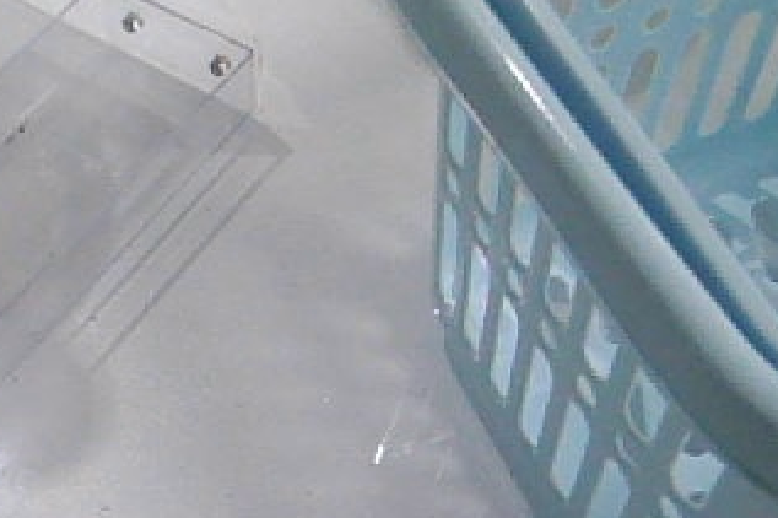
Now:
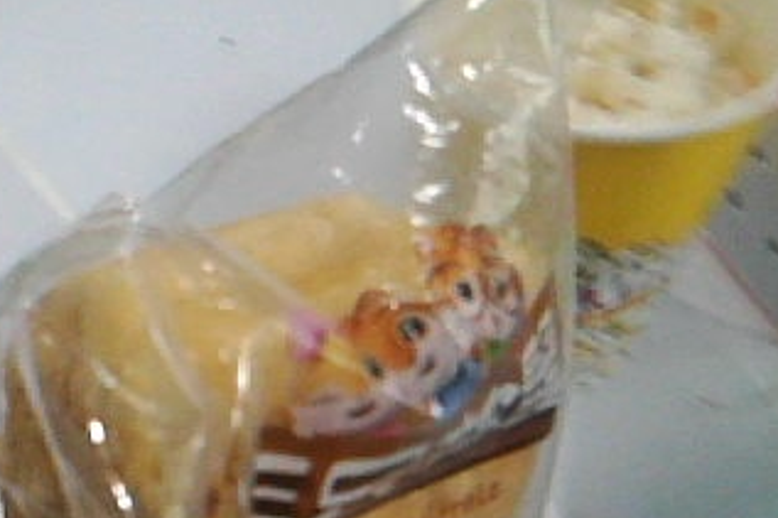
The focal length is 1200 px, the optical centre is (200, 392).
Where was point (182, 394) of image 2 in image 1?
out of view
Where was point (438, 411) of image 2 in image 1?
out of view
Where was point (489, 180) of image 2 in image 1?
out of view
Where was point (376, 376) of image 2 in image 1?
out of view
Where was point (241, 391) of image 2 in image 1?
out of view
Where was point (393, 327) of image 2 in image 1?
out of view
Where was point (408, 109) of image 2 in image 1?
out of view
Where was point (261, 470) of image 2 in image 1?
out of view
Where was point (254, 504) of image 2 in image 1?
out of view
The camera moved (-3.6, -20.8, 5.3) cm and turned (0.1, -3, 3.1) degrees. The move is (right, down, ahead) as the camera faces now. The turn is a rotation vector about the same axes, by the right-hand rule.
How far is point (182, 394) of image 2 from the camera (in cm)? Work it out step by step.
In image 1: out of view, so can't triangulate
Depth by eye ≈ 11.4 cm
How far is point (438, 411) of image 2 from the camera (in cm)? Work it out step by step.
In image 1: out of view, so can't triangulate
Depth by eye ≈ 12.7 cm
